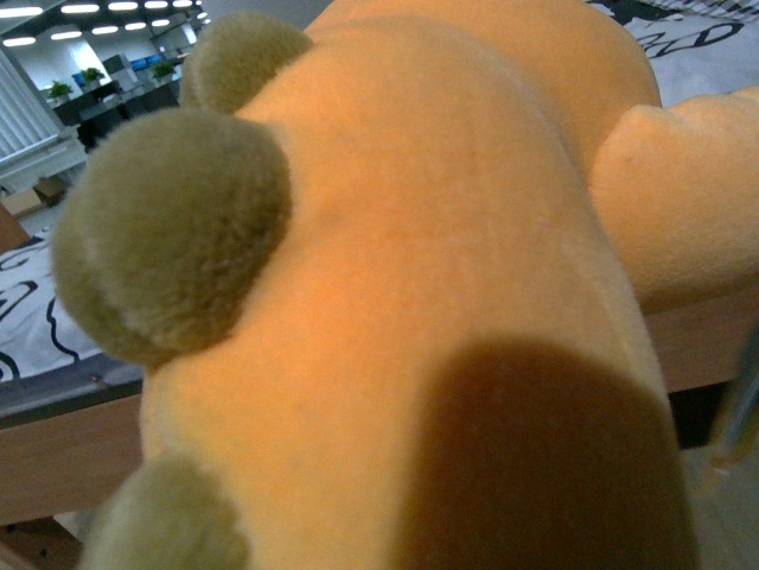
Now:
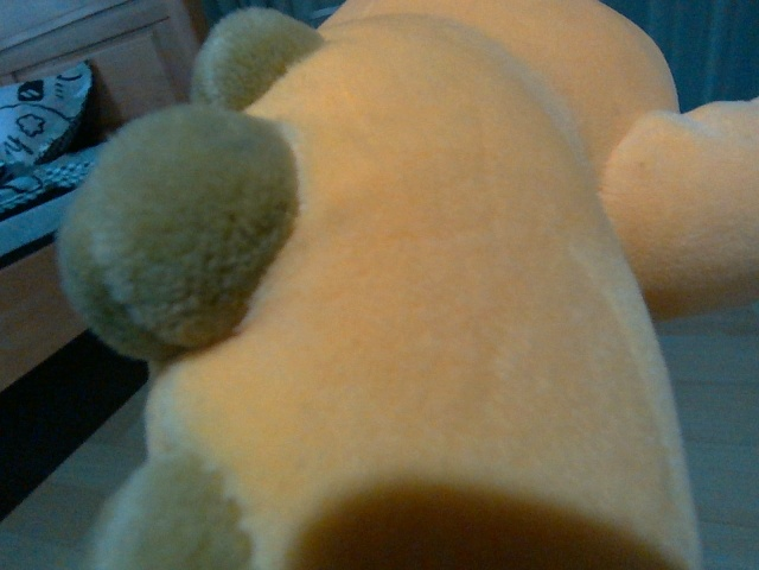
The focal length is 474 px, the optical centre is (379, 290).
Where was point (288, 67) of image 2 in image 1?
moved
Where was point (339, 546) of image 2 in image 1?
out of view
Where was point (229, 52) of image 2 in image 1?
moved
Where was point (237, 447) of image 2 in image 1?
moved
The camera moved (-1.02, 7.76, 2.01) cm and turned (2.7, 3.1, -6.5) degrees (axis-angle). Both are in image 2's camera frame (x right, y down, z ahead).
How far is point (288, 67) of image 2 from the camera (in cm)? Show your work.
Match in image 1: it moved, so can't triangulate
Estimated depth ≈ 7.6 cm
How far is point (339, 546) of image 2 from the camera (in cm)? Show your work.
Match in image 1: out of view, so can't triangulate
Estimated depth ≈ 4.8 cm
